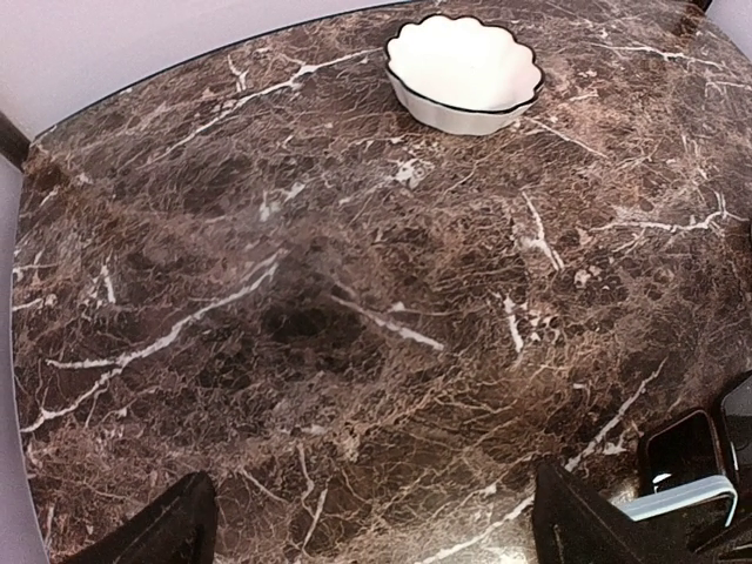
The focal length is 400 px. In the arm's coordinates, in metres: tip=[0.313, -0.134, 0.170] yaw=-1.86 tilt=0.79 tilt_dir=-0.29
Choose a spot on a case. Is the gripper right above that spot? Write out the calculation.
Case: pixel (687, 476)
Spot straight below the gripper: (375, 458)
Offset right in the image ≈ 0.236 m
Offset up in the image ≈ -0.045 m
Image right, in the arm's axes = (cos(yaw), sin(yaw)) = (cos(-1.86), sin(-1.86)) = (-0.285, -0.958)
Image up, in the arm's axes = (-sin(yaw), cos(yaw)) = (0.958, -0.285)
Move = offset right * image right + offset up * image up = 0.236 * (-0.285, -0.958) + (-0.045) * (0.958, -0.285) = (-0.110, -0.213) m
New position = tip + move = (0.313, -0.134) + (-0.110, -0.213) = (0.203, -0.347) m
Distance to move = sqrt((-0.110)^2 + (-0.213)^2) = 0.240 m
Lined up (within 0.02 m)? 0.240 >= 0.02, so no
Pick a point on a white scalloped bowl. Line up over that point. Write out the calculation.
White scalloped bowl: pixel (464, 73)
Spot straight below the gripper: (375, 458)
Offset right in the image ≈ 0.090 m
Offset up in the image ≈ 0.321 m
Image right, in the arm's axes = (cos(yaw), sin(yaw)) = (cos(-1.86), sin(-1.86)) = (-0.285, -0.958)
Image up, in the arm's axes = (-sin(yaw), cos(yaw)) = (0.958, -0.285)
Move = offset right * image right + offset up * image up = 0.090 * (-0.285, -0.958) + 0.321 * (0.958, -0.285) = (0.282, -0.178) m
New position = tip + move = (0.313, -0.134) + (0.282, -0.178) = (0.595, -0.312) m
Distance to move = sqrt(0.282^2 + (-0.178)^2) = 0.333 m
Lined up before the move (within 0.02 m)? 0.333 >= 0.02, so no
